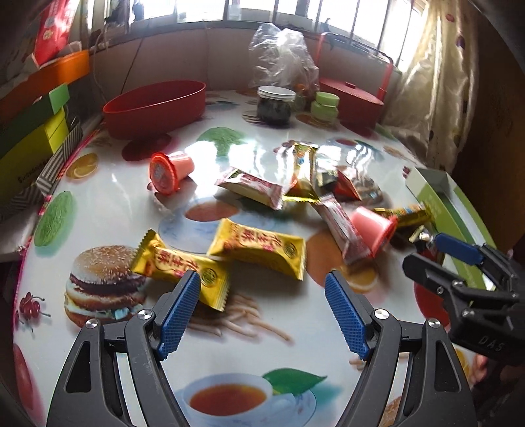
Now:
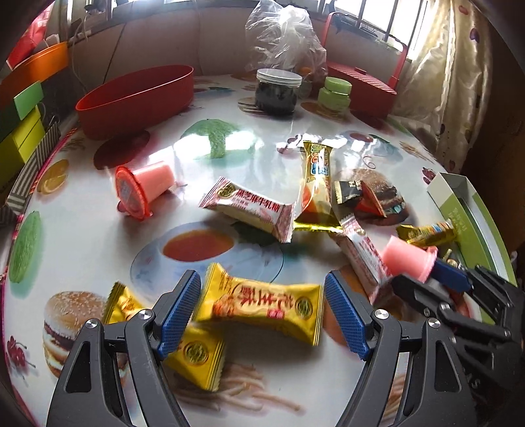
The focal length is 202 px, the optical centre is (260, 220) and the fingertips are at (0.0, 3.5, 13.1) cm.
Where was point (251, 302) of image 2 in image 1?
[251, 239]
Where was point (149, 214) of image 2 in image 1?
[177, 188]
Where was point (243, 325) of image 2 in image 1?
[245, 264]
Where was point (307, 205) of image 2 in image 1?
[294, 185]
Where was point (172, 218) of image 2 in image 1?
[192, 194]
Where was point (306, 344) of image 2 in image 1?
[293, 278]
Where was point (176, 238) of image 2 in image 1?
[195, 207]
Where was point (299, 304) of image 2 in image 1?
[286, 247]
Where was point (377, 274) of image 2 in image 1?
[347, 232]
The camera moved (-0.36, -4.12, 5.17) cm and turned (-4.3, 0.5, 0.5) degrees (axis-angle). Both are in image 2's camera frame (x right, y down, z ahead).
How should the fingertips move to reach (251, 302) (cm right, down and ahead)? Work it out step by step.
Match in image 1: (251, 239)
Lens distortion: small
Corrected for the turn = (251, 239) rotated by (4.3, -0.5, -0.5) degrees = (249, 224)
Shift in y = 224 − 302 = -78 px
Pixels from centre = 224 − 220 = 4 px
Depth = (focal length × move down − pixels from centre × move ahead) / shift = (202 × (-4.12) − 4 × 5.17) / (-78) = (-832.24 − 20.68) / (-78) = -852.92 / (-78) = 10.9 cm
Right of the camera ≈ -0.5 cm
Down from the camera ≈ 4.6 cm
Offset = (right, down, depth) − fingertips = (-0.5, 4.6, 10.9) − (0.0, 3.5, 13.1) = (-0.5, 1.1, -2.2) cm
Would closing now pinch that exact spot? yes
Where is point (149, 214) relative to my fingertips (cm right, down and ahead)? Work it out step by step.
Match in image 1: (177, 188)
Lens distortion: noticeable, but triangulation still works here
Corrected for the turn = (177, 188) rotated by (4.3, -0.5, -0.5) degrees = (173, 173)
Shift in y = 173 − 214 = -41 px
Pixels from centre = 173 − 220 = -47 px
Depth = (focal length × move down − pixels from centre × move ahead) / shift = (202 × (-4.12) − (-47) × 5.17) / (-41) = (-832.24 − (-242.99)) / (-41) = -589.25 / (-41) = 14.4 cm
Right of the camera ≈ -8.9 cm
Down from the camera ≈ -0.5 cm
Offset = (right, down, depth) − fingertips = (-8.9, -0.5, 14.4) − (0.0, 3.5, 13.1) = (-8.9, -4.0, 1.3) cm
Would closing now pinch that exact spot? no
